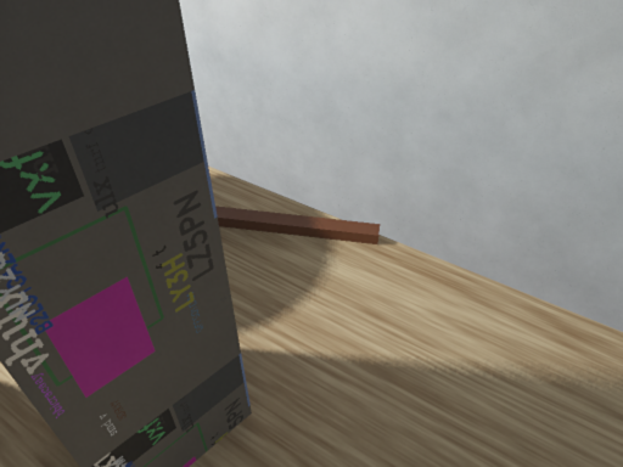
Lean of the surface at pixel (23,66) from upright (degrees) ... 0
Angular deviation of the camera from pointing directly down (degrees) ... 49
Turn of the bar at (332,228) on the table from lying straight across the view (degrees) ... 10
